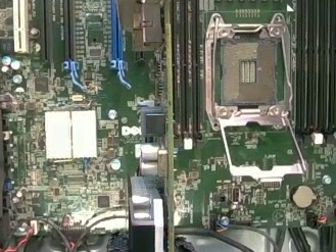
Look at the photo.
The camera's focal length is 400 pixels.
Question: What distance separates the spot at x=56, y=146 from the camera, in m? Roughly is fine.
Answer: 0.34 meters

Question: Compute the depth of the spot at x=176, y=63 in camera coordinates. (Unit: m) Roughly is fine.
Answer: 0.36 meters

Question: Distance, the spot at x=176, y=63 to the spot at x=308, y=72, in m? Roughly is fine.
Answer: 0.12 meters

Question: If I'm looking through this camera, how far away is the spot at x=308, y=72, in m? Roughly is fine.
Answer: 0.37 meters

